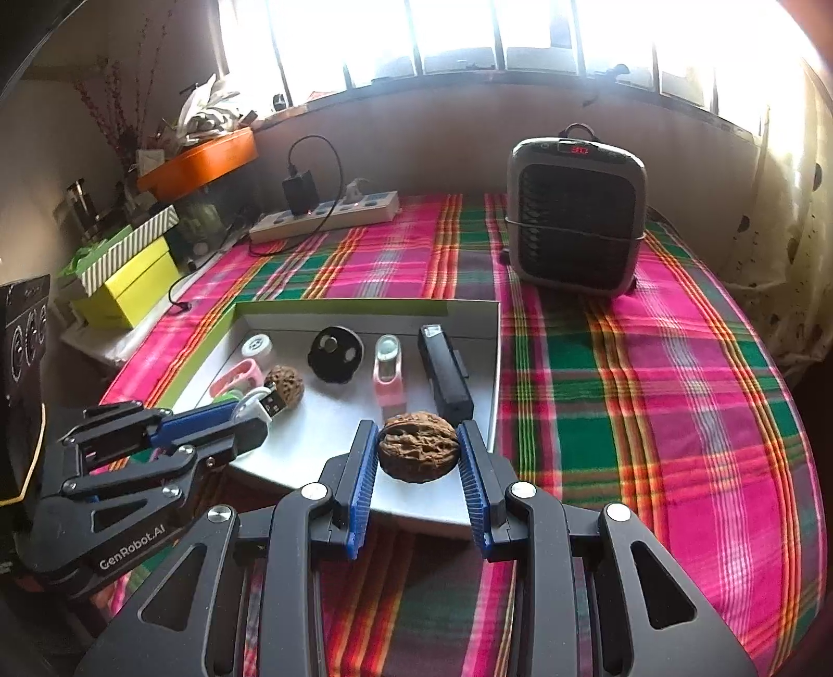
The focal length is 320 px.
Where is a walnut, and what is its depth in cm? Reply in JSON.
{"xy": [418, 453], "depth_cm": 10.4}
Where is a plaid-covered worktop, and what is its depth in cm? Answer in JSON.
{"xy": [625, 365], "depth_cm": 19.9}
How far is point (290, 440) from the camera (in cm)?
19.7
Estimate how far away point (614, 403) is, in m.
0.179
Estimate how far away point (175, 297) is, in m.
0.408
